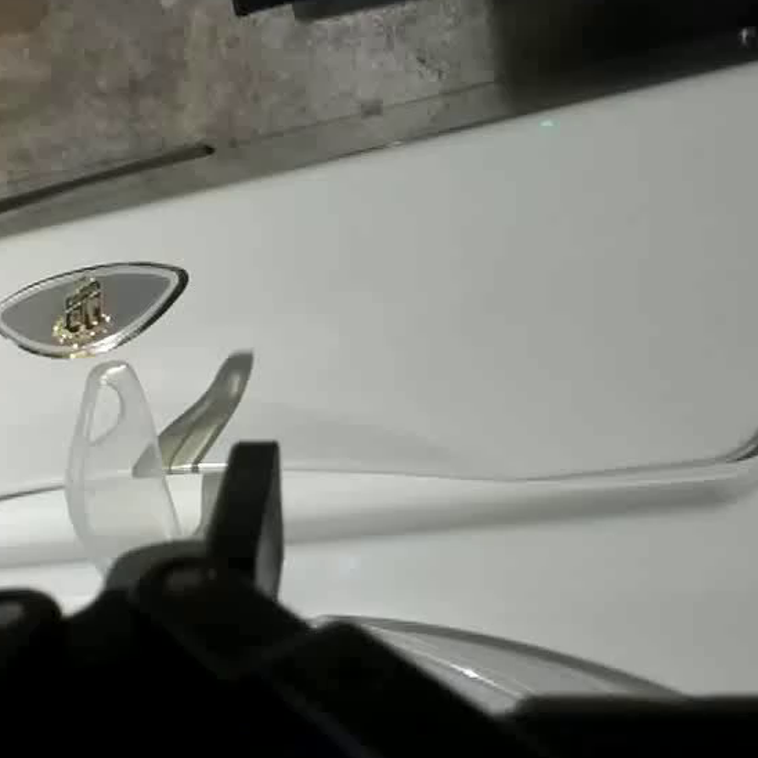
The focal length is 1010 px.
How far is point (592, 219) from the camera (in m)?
0.353
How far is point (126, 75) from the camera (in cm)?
131.7
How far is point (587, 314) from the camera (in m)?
0.346
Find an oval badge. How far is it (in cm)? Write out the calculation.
Location: (68, 317)
Edges: (81, 268), (102, 352)
Apparent size = √((102 − 81)² + (352 − 268)²) = 87 px
Real size ≈ 3.8 cm
Distance from the camera = focal length × real size / apparent size = 1010 × 3.8 / 87 = 44.1 cm
